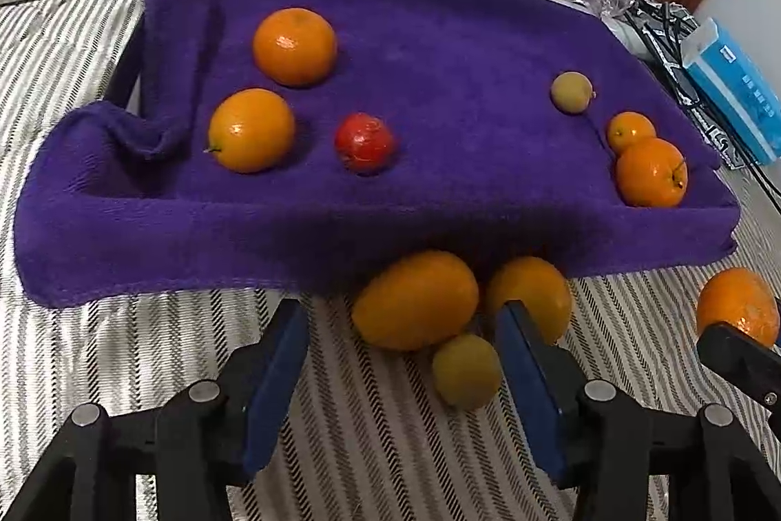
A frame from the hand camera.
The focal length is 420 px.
If this scene were split into depth-ordered layers for compositing, would the layer for the tiny orange at column 630, row 131 sit above the layer for the long orange fruit at column 413, row 299? Answer: no
If the robot grabbed at the view's centre and missed the little green fruit at column 571, row 92, which way should the next attempt move, left or right? Answer: right
A person stands opposite the camera, facing it. Is 'reach right from the little green fruit at column 571, row 92' the right advice for getting the long orange fruit at column 413, row 299? Answer: yes
Seen from the camera, does reaching the tiny orange at column 630, row 131 from its left put the hand between the little red fruit at column 364, row 143 and the tiny orange at column 630, row 131? Answer: yes
If you rotated this photo by 180 degrees, would the little red fruit at column 364, row 143 be the lower of the two, compared with the long orange fruit at column 413, row 299? Answer: yes
